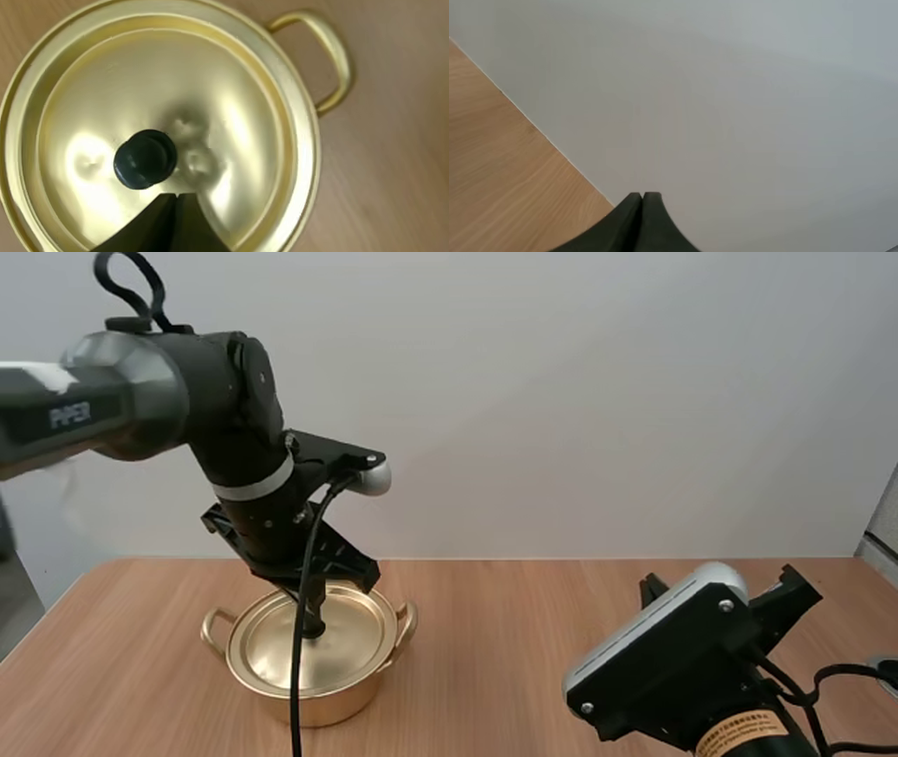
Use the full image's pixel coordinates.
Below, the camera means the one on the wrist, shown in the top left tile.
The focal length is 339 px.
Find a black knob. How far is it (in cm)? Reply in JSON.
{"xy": [145, 159], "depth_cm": 14.6}
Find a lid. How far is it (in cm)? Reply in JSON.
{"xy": [218, 85], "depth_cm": 17.5}
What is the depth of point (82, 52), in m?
0.176
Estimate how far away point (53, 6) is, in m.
0.241
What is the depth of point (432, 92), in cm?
23.7
